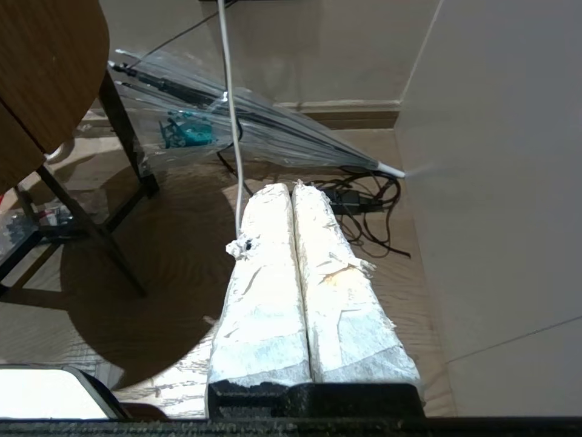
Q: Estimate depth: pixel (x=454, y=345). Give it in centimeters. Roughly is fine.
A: Around 65 centimeters
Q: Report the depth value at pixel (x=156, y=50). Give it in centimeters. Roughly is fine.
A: Around 70 centimeters
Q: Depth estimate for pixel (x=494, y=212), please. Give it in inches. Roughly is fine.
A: Around 21 inches
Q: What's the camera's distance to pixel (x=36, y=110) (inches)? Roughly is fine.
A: Around 12 inches
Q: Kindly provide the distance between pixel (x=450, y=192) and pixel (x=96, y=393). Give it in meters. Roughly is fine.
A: Around 0.58 meters
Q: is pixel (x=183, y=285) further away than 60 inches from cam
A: No
